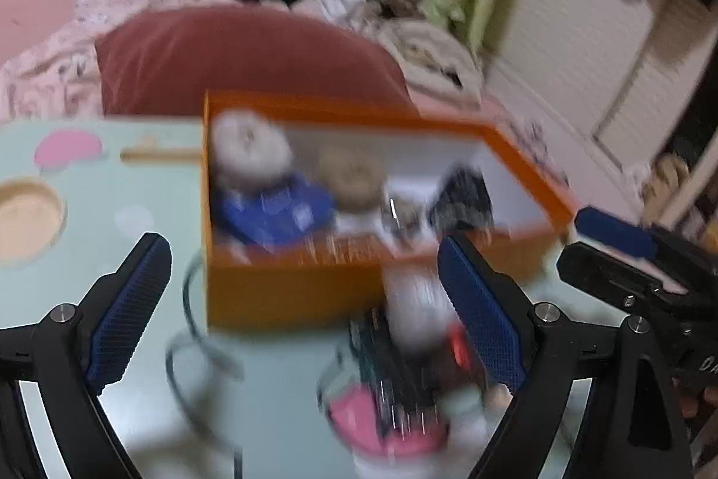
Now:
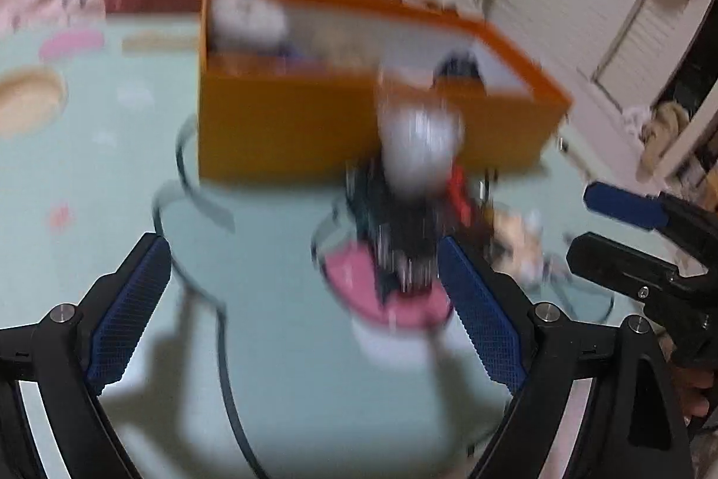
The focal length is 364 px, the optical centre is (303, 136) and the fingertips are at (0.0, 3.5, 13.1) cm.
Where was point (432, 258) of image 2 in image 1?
[430, 408]
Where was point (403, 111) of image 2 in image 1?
[408, 277]
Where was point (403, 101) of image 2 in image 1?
[408, 266]
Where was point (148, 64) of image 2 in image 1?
[147, 176]
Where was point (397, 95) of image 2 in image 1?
[403, 262]
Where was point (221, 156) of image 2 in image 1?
[229, 315]
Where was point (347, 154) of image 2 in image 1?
[351, 300]
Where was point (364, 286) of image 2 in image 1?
[366, 425]
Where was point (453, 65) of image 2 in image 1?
[459, 179]
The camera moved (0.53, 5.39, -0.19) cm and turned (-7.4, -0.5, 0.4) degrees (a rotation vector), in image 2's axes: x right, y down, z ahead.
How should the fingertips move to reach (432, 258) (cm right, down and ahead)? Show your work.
Match in image 1: (430, 408)
Lens distortion: too large to triangulate
Depth ≈ 13.9 cm
Right of the camera ≈ 5.4 cm
Down from the camera ≈ 5.1 cm
From the fingertips = (right, down, depth) - fingertips = (5.4, 5.1, 13.9) - (0.0, 3.5, 13.1) = (5.4, 1.6, 0.8) cm
Between the fingers? no
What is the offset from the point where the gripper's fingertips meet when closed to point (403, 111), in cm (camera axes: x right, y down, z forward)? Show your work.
Match in image 1: (408, 277)
Lens distortion: too large to triangulate
Depth ≈ 15.4 cm
Right of the camera = (x - centre x) * depth / focal length = (403 - 303) * 15.4 / 364 = 4.2 cm
Down from the camera = (y - centre y) * depth / focal length = (111 - 136) * 15.4 / 364 = -1.1 cm
From the fingertips = (right, down, depth) - fingertips = (4.2, -1.1, 15.4) - (0.0, 3.5, 13.1) = (4.2, -4.6, 2.3) cm
Between the fingers? no
